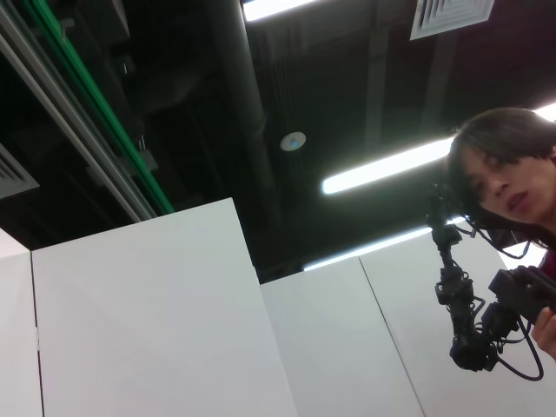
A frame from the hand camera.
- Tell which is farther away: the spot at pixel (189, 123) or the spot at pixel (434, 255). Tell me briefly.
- It's the spot at pixel (189, 123).
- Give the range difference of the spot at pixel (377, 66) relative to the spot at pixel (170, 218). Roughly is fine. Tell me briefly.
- Close to 249 cm.
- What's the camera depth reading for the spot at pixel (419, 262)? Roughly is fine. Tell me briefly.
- Around 154 cm.
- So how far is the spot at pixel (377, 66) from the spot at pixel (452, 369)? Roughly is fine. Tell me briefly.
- That's roughly 255 cm.
